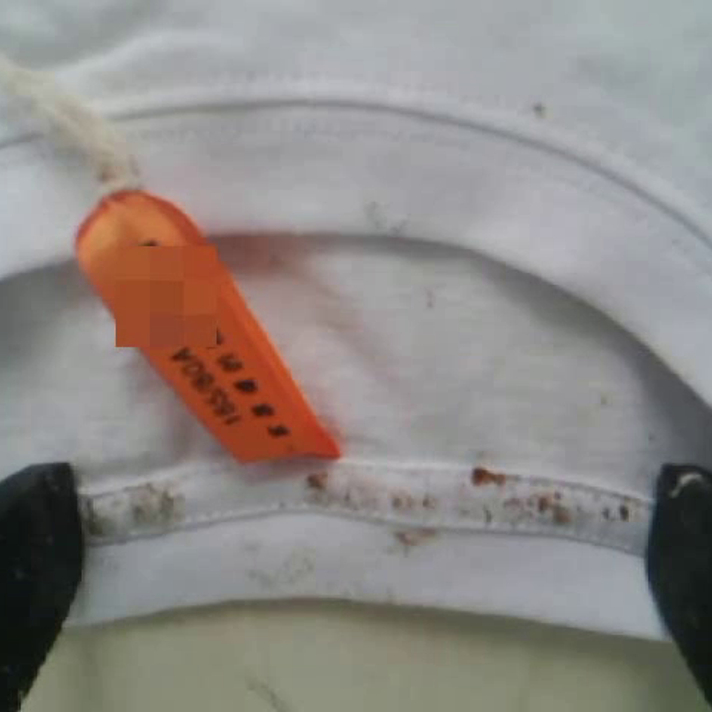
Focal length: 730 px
- Looking through the back of a transparency of this image, is the collar @ (378,505) on the right or left of the orange neck tag @ (206,334)?
= left
- Starting a slow upward pan at the bottom of the picture, which would a viewer see before the other: the collar @ (378,505) or the orange neck tag @ (206,334)?
= the collar
- Seen from the camera, in which direction would pushing the collar @ (378,505) sideways first bring it nearer to the orange neck tag @ (206,334): left or right?
= left
